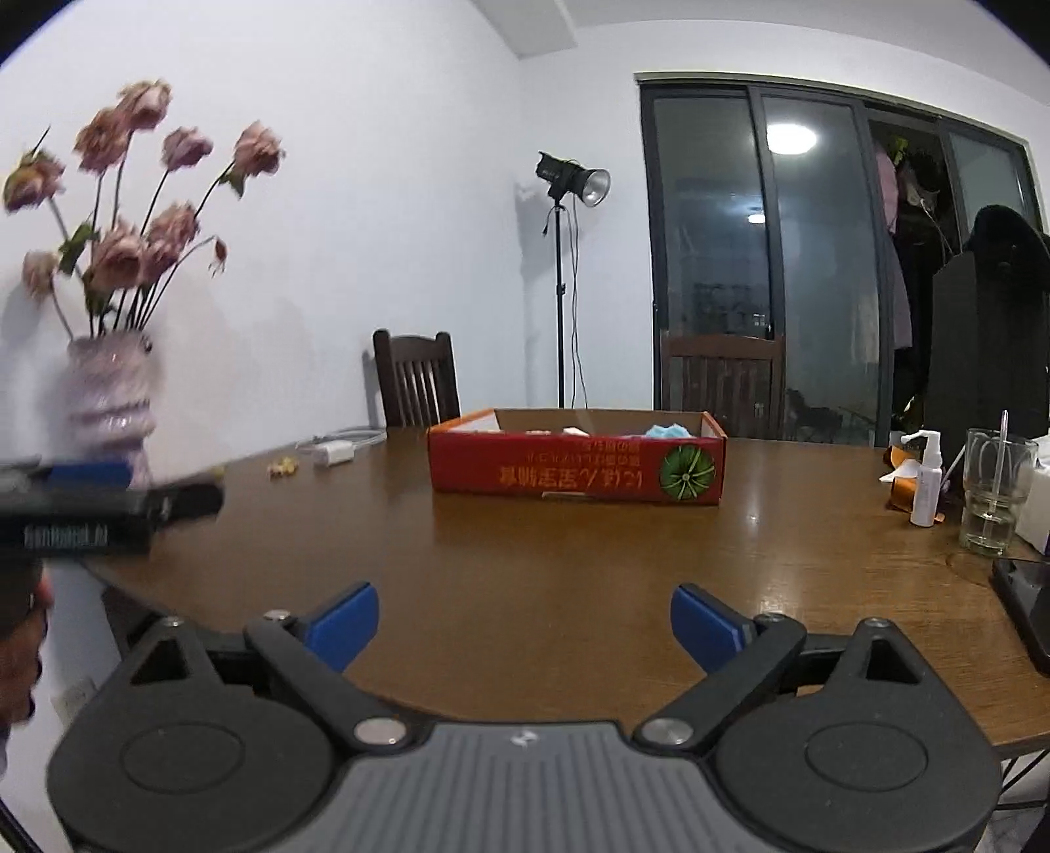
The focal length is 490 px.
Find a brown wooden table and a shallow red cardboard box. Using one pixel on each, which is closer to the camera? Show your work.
Brown wooden table: at (578, 578), depth ~ 34.0 cm
Shallow red cardboard box: at (576, 470), depth ~ 50.7 cm
Compare the depths: 34.0 < 50.7
Answer: brown wooden table
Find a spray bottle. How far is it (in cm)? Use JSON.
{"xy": [926, 479], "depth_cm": 36.5}
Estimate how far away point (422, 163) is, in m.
1.27
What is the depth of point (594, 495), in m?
0.51
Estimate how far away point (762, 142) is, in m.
1.73
